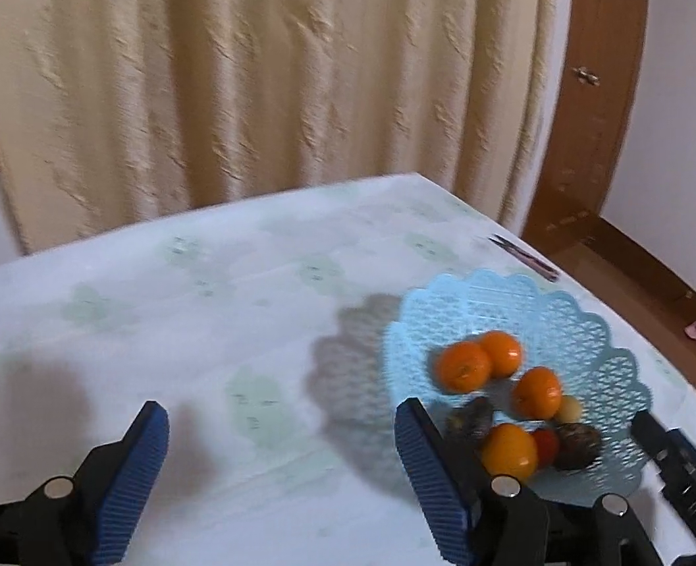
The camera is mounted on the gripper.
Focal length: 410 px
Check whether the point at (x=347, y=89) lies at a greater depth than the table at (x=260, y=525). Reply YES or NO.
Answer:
YES.
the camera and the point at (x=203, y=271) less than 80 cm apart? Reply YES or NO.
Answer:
YES.
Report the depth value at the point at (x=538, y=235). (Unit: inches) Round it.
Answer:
68
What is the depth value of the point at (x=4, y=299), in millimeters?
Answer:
295
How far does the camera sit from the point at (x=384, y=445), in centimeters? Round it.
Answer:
25
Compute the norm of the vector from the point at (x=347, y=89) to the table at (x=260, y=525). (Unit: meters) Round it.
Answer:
0.76
